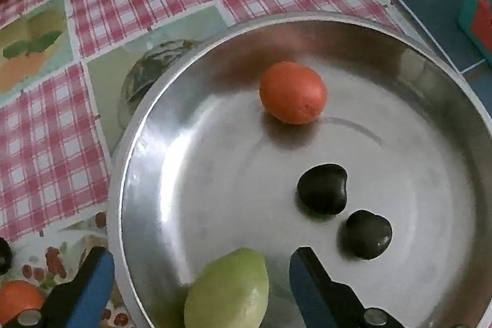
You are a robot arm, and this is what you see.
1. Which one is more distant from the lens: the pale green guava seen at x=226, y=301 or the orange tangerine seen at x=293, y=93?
The orange tangerine
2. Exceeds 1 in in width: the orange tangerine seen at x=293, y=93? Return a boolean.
True
